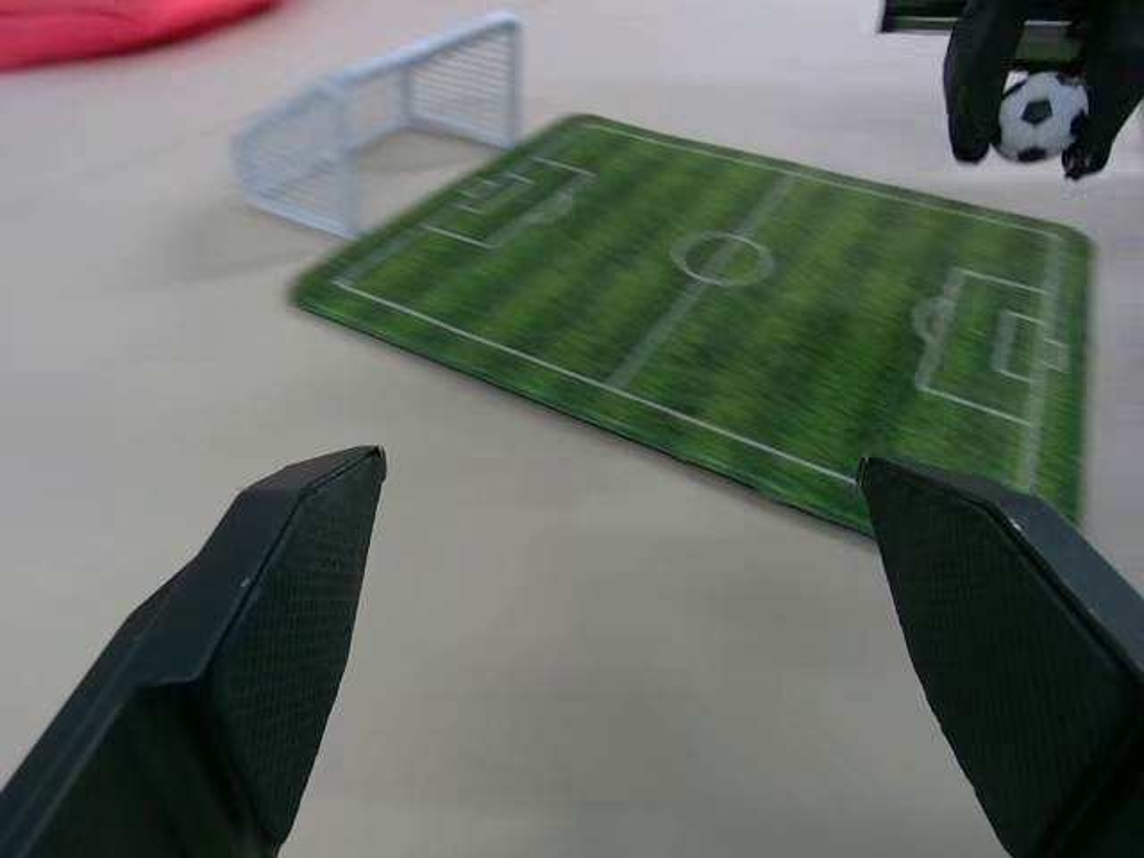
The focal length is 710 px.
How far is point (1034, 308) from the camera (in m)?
0.228
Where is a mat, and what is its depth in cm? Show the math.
Pixel: (715, 304)
Endpoints: (359, 240), (1085, 407)
Size in the image = √((1085 - 359)² + (407 - 240)²) = 745 px
Real size ≈ 23.4 cm
Depth = focal length × real size / size in the image = 710 × 23.4 / 745 = 22.3 cm
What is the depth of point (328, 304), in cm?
22.4
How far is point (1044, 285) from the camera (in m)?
0.238
